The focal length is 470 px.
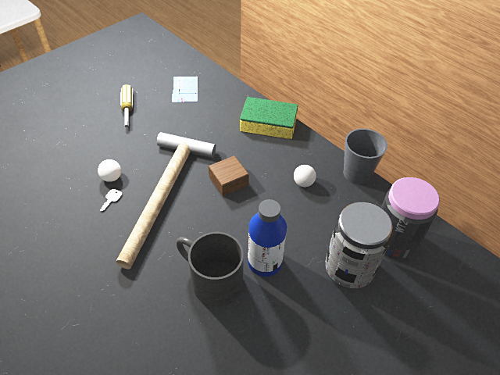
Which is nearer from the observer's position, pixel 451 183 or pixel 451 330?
pixel 451 330

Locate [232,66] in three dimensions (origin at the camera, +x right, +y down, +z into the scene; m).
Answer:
(-0.093, -0.641, 2.479)

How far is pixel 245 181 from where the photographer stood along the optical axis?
83.9cm

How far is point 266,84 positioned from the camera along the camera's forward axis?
159.9cm

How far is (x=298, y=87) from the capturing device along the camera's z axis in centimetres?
148.1

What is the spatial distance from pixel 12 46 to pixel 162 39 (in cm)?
182.0

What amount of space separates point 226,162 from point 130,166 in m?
0.182

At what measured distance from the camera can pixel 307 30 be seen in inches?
52.01

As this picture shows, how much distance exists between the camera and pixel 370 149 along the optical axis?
855 mm

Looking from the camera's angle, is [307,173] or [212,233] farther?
[307,173]

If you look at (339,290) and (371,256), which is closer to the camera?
(371,256)

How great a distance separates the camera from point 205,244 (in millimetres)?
698

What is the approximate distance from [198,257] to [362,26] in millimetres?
776

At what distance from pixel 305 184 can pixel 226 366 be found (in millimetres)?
339

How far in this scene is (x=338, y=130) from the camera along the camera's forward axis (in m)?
1.447

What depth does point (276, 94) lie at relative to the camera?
5.188 ft

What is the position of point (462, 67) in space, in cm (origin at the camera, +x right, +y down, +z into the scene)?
(46.7, -26.3, 103.1)

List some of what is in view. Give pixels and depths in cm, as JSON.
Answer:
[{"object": "jar", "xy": [409, 214], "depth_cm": 67.3}]
